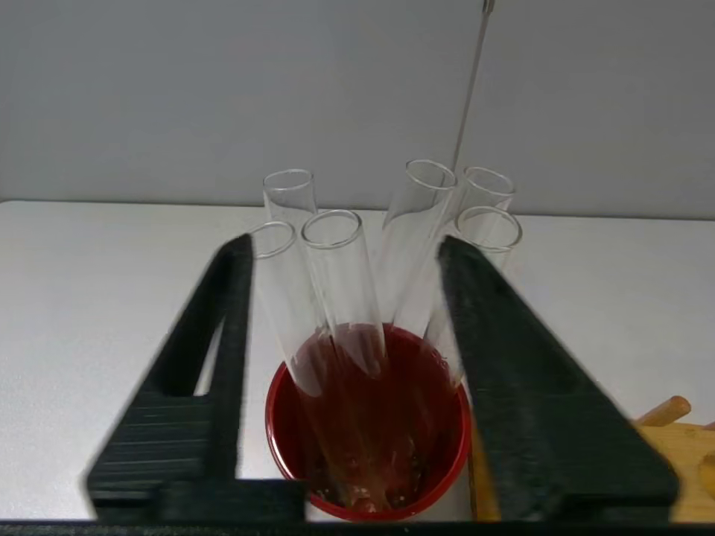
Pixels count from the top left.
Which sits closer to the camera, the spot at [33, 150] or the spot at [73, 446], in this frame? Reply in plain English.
I'd say the spot at [73, 446].
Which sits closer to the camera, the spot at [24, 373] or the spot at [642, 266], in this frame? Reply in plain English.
I'd say the spot at [24, 373].
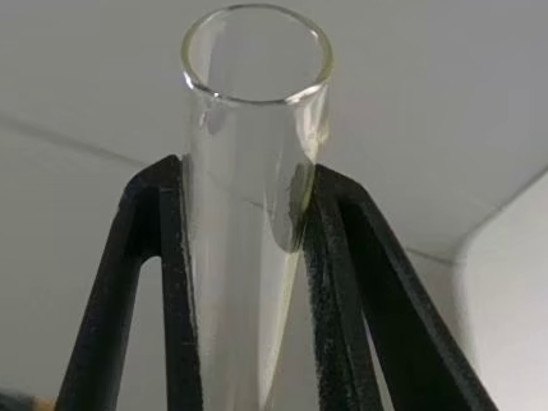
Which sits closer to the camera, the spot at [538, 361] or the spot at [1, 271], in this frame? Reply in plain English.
I'd say the spot at [538, 361].
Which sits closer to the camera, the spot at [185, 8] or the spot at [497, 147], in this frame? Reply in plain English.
I'd say the spot at [185, 8].
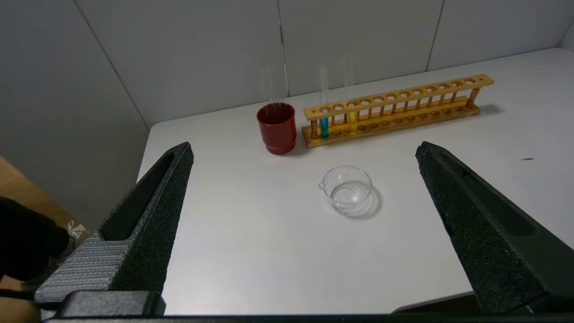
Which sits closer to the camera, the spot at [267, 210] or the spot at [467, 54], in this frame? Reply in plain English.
I'd say the spot at [267, 210].
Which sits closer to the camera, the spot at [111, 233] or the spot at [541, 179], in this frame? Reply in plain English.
I'd say the spot at [111, 233].
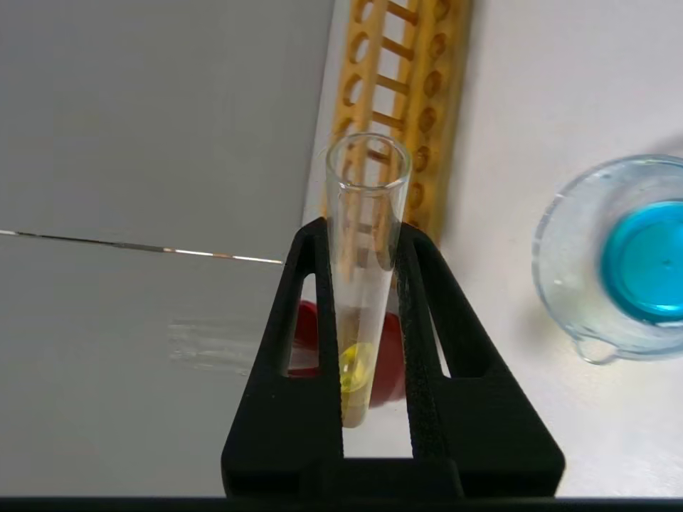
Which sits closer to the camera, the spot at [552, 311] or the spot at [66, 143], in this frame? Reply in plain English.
I'd say the spot at [552, 311].
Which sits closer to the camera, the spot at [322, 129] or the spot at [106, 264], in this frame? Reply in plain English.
I'd say the spot at [106, 264].
